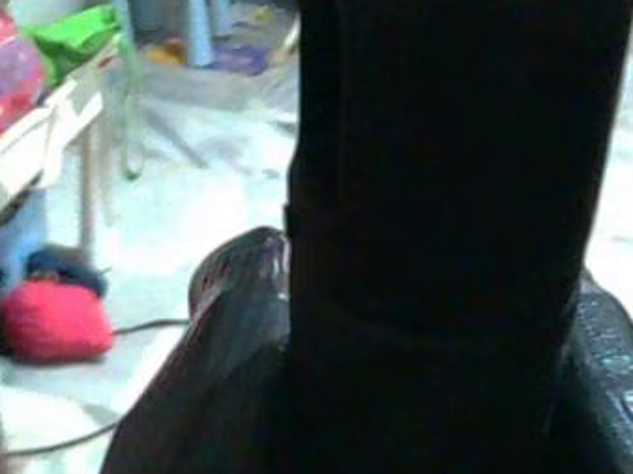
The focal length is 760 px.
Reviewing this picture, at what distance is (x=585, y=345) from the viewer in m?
0.066

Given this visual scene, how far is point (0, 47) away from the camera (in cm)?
93.6

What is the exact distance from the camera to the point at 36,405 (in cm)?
108.5

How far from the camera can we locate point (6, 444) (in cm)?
96.3

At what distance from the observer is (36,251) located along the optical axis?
1.294 metres

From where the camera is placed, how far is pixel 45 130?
101.7 centimetres

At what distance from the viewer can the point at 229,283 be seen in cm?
7.3

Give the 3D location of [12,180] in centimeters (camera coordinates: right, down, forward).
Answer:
(-38.7, -7.2, 96.9)

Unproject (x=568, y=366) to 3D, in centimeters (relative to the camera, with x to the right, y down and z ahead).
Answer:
(2.1, 1.1, 6.5)

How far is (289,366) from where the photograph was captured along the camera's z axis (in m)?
0.065

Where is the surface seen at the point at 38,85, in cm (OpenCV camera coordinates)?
(-36.8, -20.1, 100.6)

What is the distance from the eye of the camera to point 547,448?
0.064m

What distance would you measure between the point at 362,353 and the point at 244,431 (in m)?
0.011
